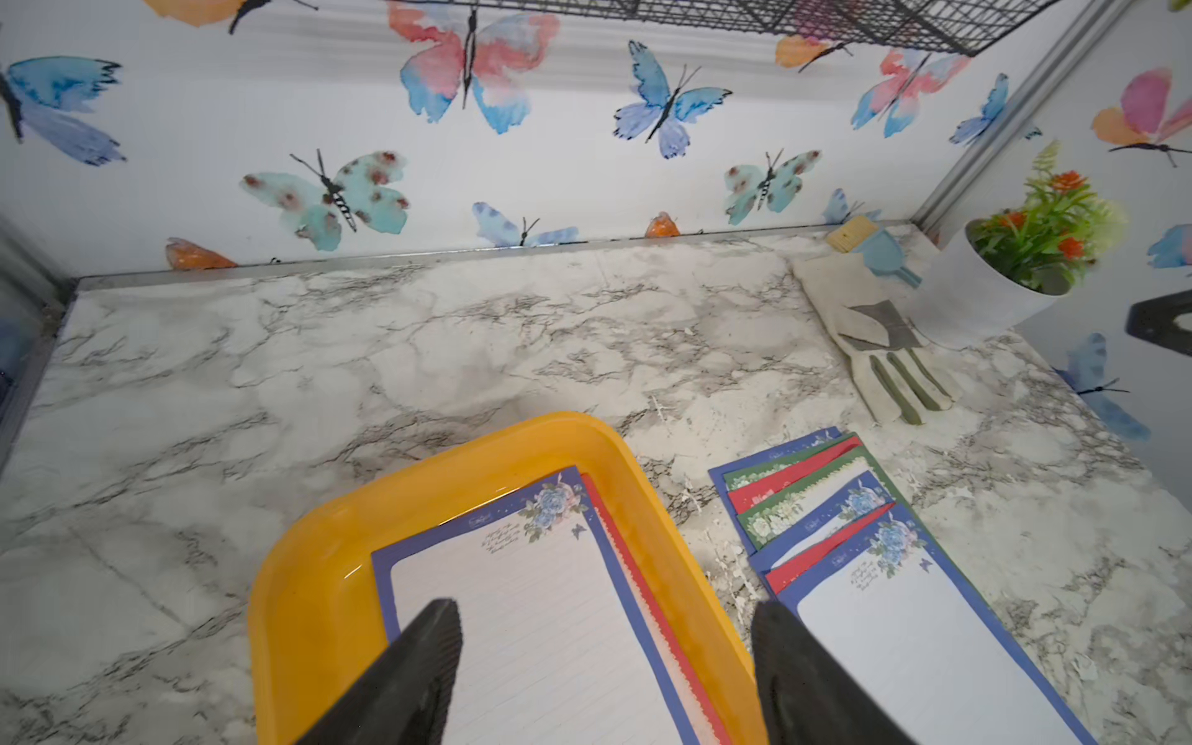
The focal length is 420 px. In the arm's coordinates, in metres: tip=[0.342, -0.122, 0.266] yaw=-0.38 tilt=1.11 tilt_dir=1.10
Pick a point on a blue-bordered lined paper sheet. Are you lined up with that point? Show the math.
Blue-bordered lined paper sheet: pixel (560, 676)
Spot straight below the gripper: (539, 679)
Gap right in the picture: about 0.015 m
Gap up in the picture: about 0.002 m
Picture right, in the arm's axes = (cos(yaw), sin(yaw)) = (cos(-0.38), sin(-0.38)) = (0.929, -0.371)
Picture up, in the arm's axes = (-sin(yaw), cos(yaw)) = (0.371, 0.929)
Move = gap right * picture right + gap up * picture up = 0.015 * (0.929, -0.371) + 0.002 * (0.371, 0.929) = (0.015, -0.004) m
Goal = tip + move = (0.342, -0.122) + (0.015, -0.004) = (0.357, -0.126) m
Length of the move = sqrt(0.015^2 + (-0.004)^2) = 0.016 m
Lined up (within 0.02 m)? 0.016 < 0.02, so yes
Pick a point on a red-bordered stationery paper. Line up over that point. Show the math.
Red-bordered stationery paper: pixel (598, 503)
Spot straight below the gripper: (539, 679)
Gap right in the picture: about 0.038 m
Gap up in the picture: about 0.117 m
Picture right, in the arm's axes = (cos(yaw), sin(yaw)) = (cos(-0.38), sin(-0.38)) = (0.929, -0.371)
Picture up, in the arm's axes = (-sin(yaw), cos(yaw)) = (0.371, 0.929)
Move = gap right * picture right + gap up * picture up = 0.038 * (0.929, -0.371) + 0.117 * (0.371, 0.929) = (0.079, 0.095) m
Goal = tip + move = (0.342, -0.122) + (0.079, 0.095) = (0.421, -0.027) m
Length of the move = sqrt(0.079^2 + 0.095^2) = 0.124 m
Lined up already (within 0.02 m)? 0.124 >= 0.02, so no
